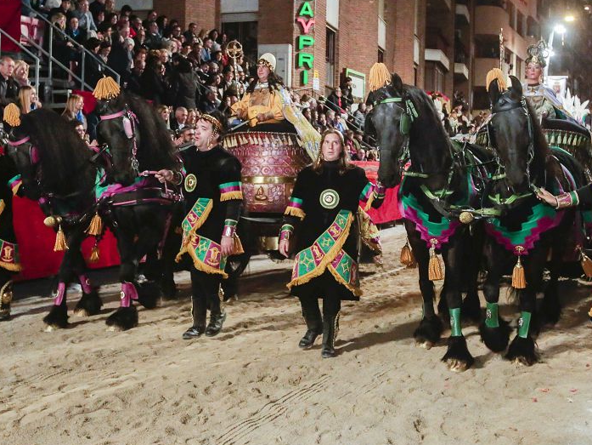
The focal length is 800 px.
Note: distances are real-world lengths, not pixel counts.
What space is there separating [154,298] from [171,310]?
0.29m

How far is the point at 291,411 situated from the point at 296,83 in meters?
20.4

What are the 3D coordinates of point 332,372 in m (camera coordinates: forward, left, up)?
(6.44, -0.29, -1.19)

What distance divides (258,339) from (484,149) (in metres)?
2.71

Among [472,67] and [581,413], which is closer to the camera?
[581,413]

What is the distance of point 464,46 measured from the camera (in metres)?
49.7

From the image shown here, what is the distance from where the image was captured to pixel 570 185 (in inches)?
292

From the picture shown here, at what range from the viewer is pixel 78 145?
27.0 ft

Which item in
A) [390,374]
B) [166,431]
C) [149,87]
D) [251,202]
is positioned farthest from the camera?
[149,87]

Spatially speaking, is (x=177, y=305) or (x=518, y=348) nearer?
(x=518, y=348)

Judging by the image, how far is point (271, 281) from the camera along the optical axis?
36.9ft

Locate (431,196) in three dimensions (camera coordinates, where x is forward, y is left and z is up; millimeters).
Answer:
(6713, -1132, 220)

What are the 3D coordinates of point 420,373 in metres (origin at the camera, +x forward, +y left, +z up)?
(6.44, -0.99, -1.20)

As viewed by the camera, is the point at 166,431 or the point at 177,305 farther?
the point at 177,305

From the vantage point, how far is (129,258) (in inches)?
308

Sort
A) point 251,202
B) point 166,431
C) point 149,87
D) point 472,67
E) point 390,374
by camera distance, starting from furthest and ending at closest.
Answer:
point 472,67 > point 149,87 > point 251,202 > point 390,374 > point 166,431

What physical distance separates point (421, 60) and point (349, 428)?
36.4 metres

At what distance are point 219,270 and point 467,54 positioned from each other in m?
46.0

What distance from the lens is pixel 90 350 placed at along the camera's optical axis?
6.96 meters

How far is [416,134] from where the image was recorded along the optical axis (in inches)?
263

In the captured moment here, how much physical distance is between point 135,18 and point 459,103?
7.58 meters

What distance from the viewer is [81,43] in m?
15.5

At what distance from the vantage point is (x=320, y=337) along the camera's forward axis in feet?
25.5
